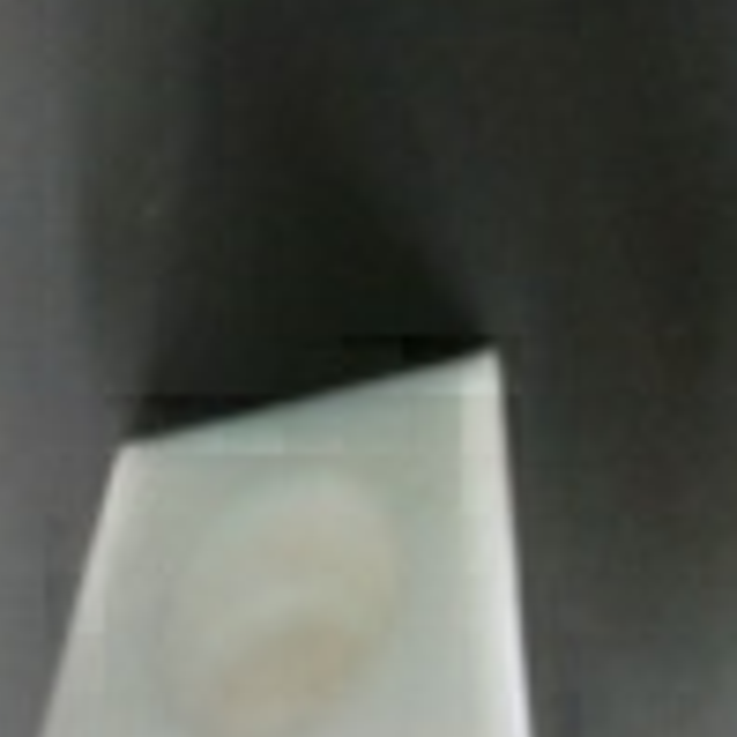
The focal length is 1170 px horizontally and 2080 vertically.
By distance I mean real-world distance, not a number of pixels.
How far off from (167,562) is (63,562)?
1.8cm

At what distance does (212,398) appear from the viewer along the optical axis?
94mm

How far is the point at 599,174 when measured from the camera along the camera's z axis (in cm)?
8.7

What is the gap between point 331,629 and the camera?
78 millimetres

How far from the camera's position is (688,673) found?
9.8cm

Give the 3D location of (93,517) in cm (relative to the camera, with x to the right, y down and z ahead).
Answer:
(-2.3, 0.7, 9.7)

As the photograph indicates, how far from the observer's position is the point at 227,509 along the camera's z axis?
0.286 ft

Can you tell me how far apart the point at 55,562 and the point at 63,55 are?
2.5 cm

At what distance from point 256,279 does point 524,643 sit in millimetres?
28

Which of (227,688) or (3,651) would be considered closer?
(227,688)

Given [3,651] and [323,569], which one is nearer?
[323,569]

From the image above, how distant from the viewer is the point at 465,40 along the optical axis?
0.278 ft

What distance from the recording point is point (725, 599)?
9.6 cm

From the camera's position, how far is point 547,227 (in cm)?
8.8

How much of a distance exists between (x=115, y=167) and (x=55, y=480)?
1.7 cm

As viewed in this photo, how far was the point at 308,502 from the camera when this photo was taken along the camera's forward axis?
86mm

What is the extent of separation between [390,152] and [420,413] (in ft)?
0.04

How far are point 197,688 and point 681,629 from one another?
0.138ft

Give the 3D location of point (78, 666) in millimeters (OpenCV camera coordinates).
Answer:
(-20, 11, 81)

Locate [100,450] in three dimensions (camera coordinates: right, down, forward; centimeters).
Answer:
(-2.2, 0.4, 9.6)
